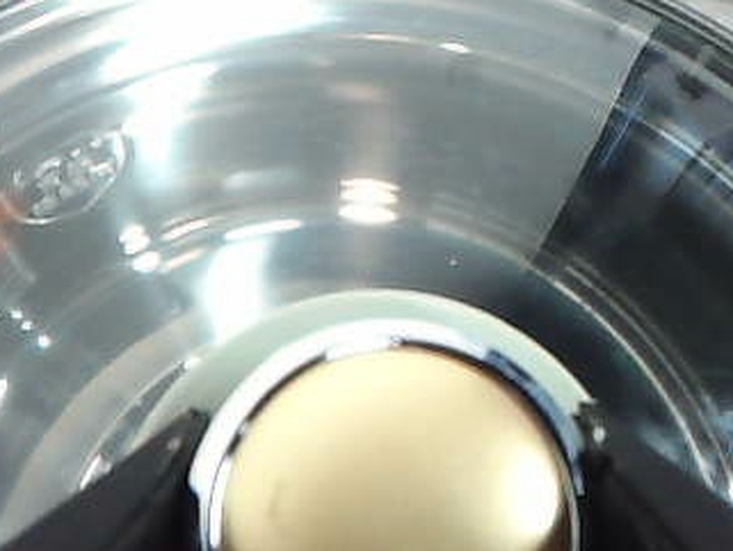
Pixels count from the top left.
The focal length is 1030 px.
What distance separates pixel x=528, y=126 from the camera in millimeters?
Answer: about 218 mm
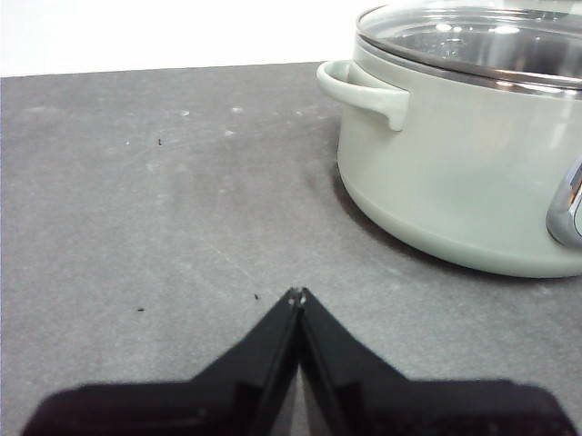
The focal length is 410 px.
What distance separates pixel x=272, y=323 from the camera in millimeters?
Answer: about 104 mm
